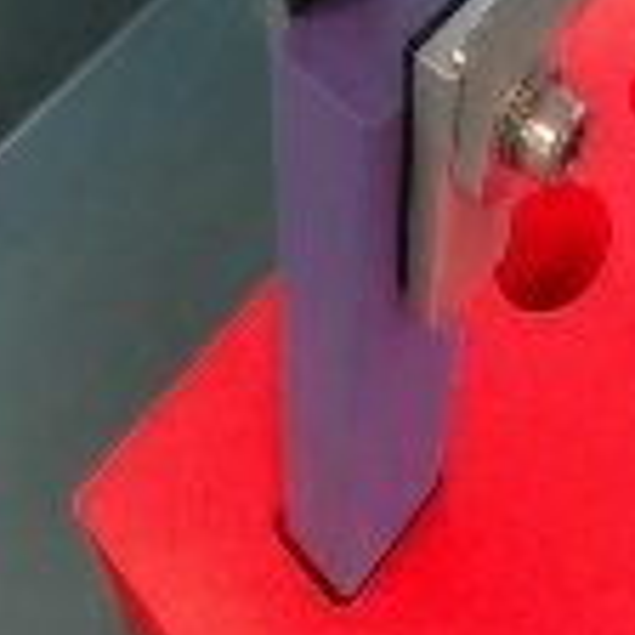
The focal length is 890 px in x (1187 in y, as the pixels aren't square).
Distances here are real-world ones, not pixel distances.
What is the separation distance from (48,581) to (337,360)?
0.130 metres

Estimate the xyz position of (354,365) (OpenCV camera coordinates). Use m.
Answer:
(0.006, 0.006, 0.151)

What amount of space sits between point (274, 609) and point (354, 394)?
0.052 m

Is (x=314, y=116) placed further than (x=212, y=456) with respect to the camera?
No

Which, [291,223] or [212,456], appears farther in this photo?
[212,456]

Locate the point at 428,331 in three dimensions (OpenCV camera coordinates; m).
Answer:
(0.021, 0.002, 0.164)

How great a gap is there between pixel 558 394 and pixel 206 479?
3.30 inches

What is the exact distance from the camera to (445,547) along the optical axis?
19.2cm

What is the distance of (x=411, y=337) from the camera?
0.160 meters

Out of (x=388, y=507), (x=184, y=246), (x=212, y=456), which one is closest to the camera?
(x=388, y=507)

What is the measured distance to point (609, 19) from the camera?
26.2 centimetres

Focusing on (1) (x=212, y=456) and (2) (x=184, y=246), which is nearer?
(1) (x=212, y=456)

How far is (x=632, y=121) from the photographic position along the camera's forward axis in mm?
244

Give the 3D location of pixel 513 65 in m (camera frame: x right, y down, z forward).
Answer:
(0.024, -0.024, 0.111)

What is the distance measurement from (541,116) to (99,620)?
0.174m

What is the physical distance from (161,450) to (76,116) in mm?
149

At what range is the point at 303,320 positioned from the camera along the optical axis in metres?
0.157

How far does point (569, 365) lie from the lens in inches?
8.31

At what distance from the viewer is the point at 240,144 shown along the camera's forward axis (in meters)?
0.314

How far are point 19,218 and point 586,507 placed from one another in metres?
0.202

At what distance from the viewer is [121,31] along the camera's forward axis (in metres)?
0.343

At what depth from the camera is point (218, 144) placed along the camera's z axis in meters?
0.315

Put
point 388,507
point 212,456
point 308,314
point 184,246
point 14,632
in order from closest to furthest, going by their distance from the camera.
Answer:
point 308,314
point 388,507
point 212,456
point 14,632
point 184,246
